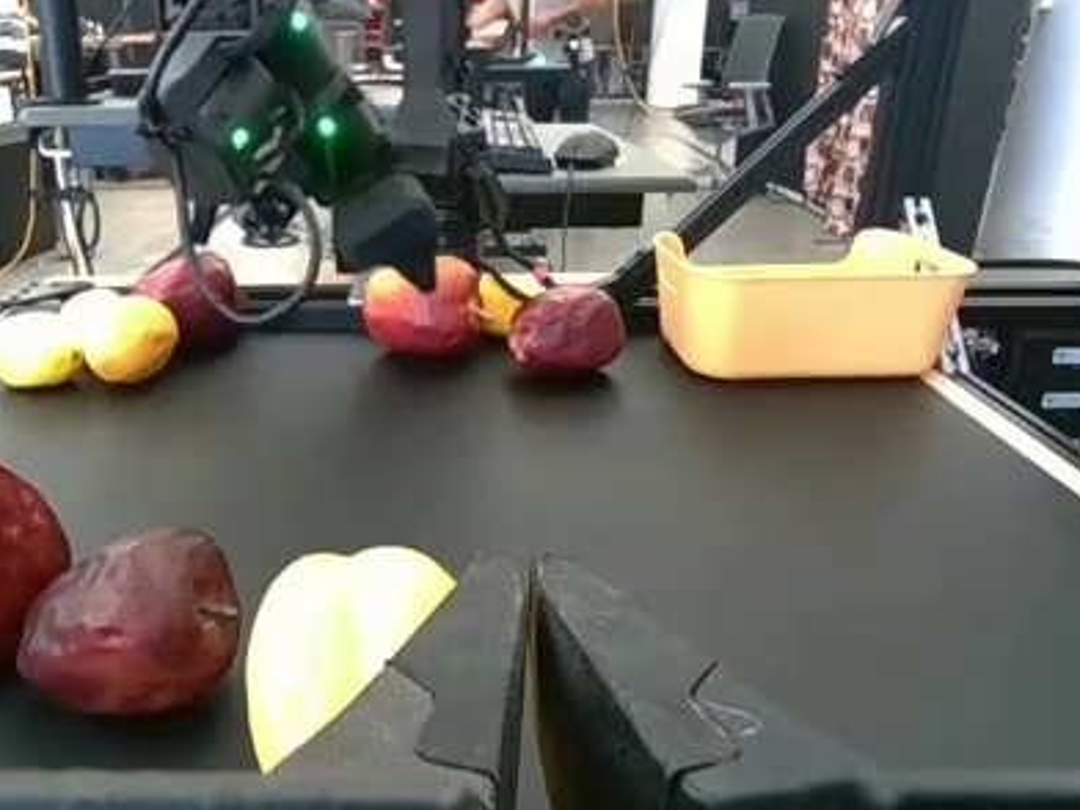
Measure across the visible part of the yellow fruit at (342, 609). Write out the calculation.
True size ~ 6.8 cm
Edges: (249, 703), (403, 549)
Size in pixels = sqrt((403 - 249)**2 + (703 - 549)**2) = 218 px
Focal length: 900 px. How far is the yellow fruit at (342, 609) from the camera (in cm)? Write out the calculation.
Depth = focal length * true size / size in pixels = 900 * 6.8 / 218 = 28.1 cm
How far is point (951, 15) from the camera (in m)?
0.659
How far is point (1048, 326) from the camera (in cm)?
74.7
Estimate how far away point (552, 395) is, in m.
0.609
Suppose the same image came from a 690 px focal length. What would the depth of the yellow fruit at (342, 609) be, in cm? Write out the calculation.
Depth = focal length * true size / size in pixels = 690 * 6.8 / 218 = 21.5 cm
